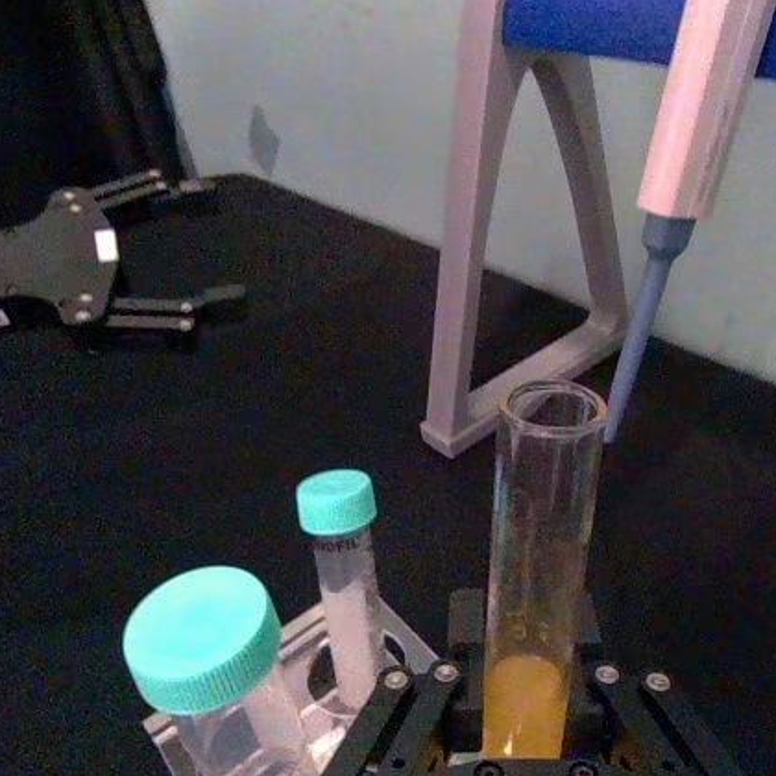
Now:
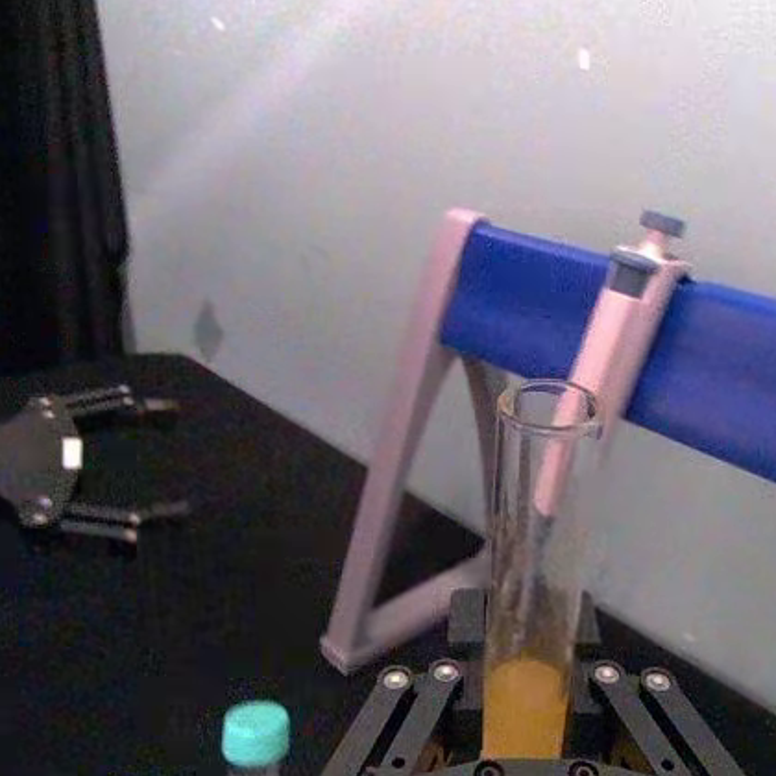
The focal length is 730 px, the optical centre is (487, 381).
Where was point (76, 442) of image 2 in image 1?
[109, 233]
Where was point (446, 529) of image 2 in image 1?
[544, 304]
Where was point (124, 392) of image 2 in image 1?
[155, 177]
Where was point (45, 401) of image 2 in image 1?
[69, 195]
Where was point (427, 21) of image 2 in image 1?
out of view
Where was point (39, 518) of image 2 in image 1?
[83, 315]
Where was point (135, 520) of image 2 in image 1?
[187, 308]
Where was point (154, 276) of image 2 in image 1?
[195, 89]
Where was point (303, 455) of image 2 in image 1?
[380, 250]
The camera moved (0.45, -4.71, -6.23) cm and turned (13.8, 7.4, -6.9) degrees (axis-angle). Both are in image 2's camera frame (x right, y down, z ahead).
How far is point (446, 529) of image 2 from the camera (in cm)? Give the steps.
In image 1: (544, 304)
Lens distortion: small
Without the rotation = (544, 304) rotated by (-13.8, -7.4, 6.9) degrees = (448, 482)
Shift in y = 482 - 529 = -47 px
Pixels from centre = 482 - 381 = 101 px
Depth = (focal length * move down - pixels from centre * move ahead) / shift = (730 * (-4.71) - 101 * (-6.23)) / (-47) = (-3438.3 - (-629.23)) / (-47) = -2809.07 / (-47) = 59.8 cm
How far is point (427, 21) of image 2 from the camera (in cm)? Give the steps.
In image 1: out of view, so can't triangulate
Estimated depth ~ 52.8 cm
